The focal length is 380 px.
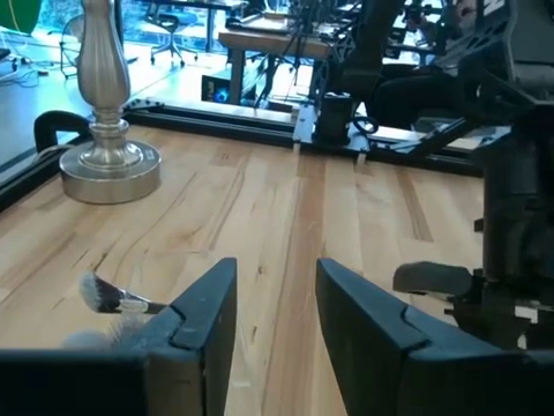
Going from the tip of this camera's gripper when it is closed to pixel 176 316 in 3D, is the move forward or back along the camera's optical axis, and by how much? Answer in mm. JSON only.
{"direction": "back", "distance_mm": 41}

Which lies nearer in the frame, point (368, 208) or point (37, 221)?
point (37, 221)

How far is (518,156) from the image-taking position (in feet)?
0.83

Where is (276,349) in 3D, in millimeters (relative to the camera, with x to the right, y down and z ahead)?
(-1, 111, 293)

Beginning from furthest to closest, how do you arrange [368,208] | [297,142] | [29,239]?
1. [297,142]
2. [368,208]
3. [29,239]

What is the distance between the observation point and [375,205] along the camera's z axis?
50.5 centimetres

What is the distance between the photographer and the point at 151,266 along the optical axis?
353 millimetres

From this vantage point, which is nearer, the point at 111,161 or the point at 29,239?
the point at 29,239

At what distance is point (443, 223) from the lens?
1.604 feet

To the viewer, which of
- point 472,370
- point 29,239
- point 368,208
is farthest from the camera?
point 368,208

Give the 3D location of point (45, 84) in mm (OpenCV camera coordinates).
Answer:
(-2228, -1186, 3408)

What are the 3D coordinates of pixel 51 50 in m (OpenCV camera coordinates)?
(-2.451, -1.715, 3.849)

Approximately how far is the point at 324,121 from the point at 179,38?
154.64 inches

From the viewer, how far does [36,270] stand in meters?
0.33

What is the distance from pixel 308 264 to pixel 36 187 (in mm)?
346

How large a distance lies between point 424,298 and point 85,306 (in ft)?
1.00

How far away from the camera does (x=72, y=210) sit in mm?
410

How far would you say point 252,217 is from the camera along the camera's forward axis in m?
0.45

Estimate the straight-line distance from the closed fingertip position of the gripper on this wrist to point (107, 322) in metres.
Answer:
0.24

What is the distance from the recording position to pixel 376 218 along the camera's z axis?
1.566 ft

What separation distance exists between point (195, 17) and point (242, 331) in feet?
13.78

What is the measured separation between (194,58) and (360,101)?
3809mm

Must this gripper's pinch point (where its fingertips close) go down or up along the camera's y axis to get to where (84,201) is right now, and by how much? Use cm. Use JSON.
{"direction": "up", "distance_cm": 2.8}

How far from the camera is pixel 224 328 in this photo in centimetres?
7.8

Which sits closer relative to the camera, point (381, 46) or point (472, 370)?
point (472, 370)

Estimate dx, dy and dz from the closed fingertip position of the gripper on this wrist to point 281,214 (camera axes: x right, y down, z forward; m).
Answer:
(0.003, -0.012, 0.348)

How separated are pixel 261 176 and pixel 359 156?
173 mm
